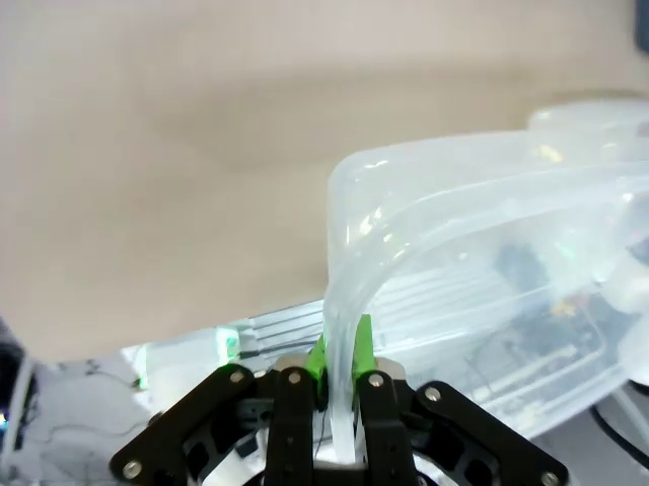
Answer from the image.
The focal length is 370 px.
In the real scene, point <154, 384> and point <402, 30> are separated by 0.544m, point to point.
The vector from point <272, 311> to point <544, 48> has a length of 0.437m.
Checking point <187, 180> against point <272, 311>, the farther from the camera turns out to be point <272, 311>.
In this image, point <270, 332> is behind point <544, 48> by roughly 0.325m.
Point <187, 180> lies at a distance from point <270, 332> of about 0.392m.
Point <402, 30> is at a depth of 0.277m.
Weighing point <212, 42> against point <154, 384> for camera distance, the nearer is point <212, 42>.
